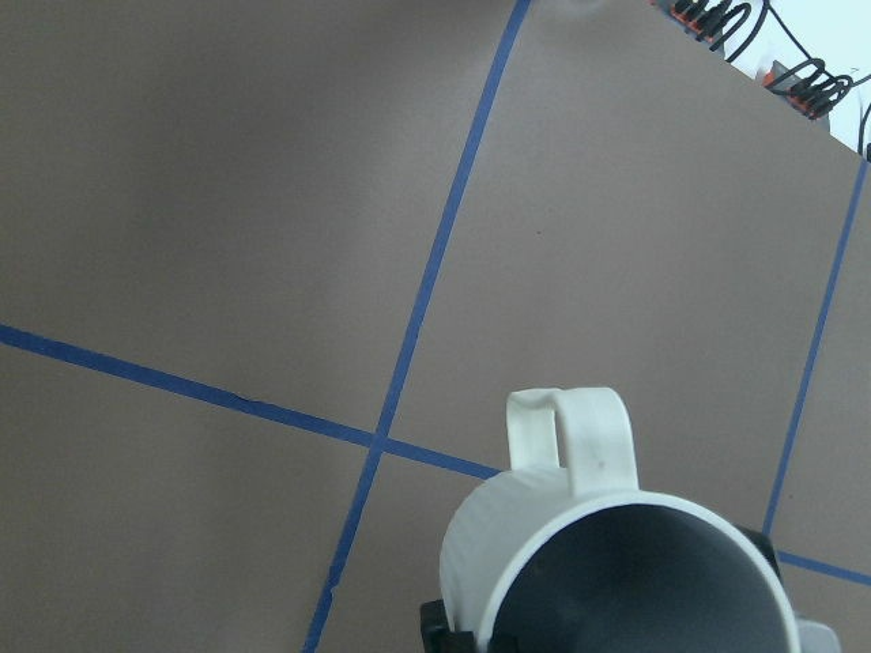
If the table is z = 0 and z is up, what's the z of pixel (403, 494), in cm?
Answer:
0.0 centimeters
